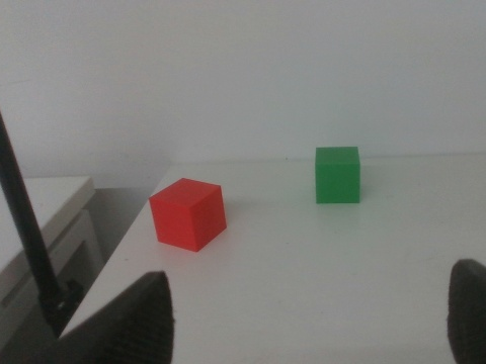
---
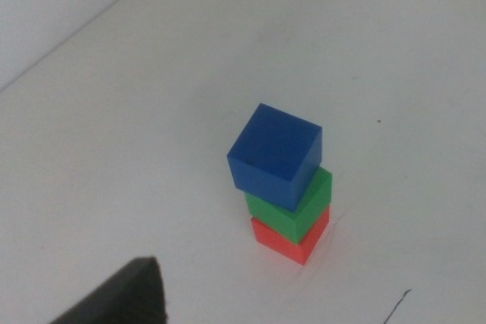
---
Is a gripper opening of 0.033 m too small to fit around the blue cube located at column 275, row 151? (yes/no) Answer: yes
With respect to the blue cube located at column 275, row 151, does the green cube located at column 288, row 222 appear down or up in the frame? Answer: down
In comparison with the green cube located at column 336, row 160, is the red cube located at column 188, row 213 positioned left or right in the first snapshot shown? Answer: left
